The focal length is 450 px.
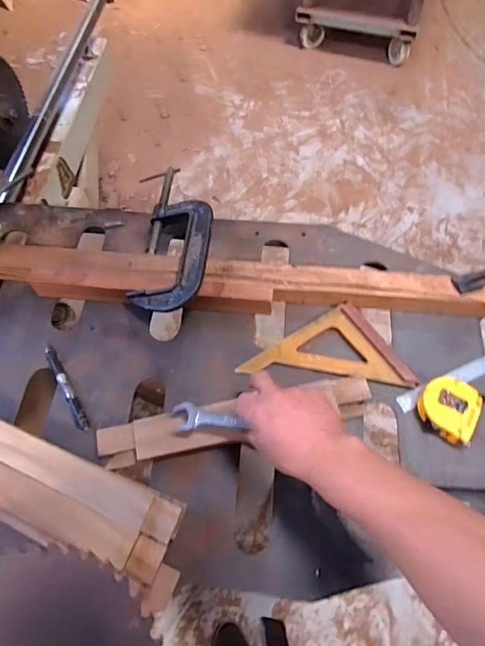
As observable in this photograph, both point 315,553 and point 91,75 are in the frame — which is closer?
point 315,553

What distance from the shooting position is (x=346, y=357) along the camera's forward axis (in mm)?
601

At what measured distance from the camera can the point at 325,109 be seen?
2.032 metres

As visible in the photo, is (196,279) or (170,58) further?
(170,58)

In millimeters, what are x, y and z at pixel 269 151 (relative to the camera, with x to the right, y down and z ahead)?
(114, -739, 1919)

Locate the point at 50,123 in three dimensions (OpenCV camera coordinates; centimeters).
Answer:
(-43.6, -45.3, 99.3)

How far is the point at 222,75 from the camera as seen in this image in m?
2.150

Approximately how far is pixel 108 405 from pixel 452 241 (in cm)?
151.7

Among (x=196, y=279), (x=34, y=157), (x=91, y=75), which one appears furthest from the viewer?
(x=91, y=75)

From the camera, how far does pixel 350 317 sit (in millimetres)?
619

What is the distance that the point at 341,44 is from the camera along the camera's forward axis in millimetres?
2185

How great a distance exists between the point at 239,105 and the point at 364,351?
5.850 ft

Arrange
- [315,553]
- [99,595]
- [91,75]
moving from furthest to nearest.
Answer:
1. [91,75]
2. [315,553]
3. [99,595]

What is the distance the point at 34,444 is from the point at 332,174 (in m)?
1.647

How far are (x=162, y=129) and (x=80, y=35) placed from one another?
891mm

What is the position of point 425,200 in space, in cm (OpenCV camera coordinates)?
(70.7, -47.9, 176.3)

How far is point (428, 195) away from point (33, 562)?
1.799 meters

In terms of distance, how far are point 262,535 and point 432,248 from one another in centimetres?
144.9

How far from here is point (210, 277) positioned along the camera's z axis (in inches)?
24.50

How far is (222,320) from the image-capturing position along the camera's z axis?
2.113 ft

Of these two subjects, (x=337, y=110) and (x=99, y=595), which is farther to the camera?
(x=337, y=110)

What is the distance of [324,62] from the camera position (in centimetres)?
217.9

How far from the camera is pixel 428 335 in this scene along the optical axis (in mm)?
630
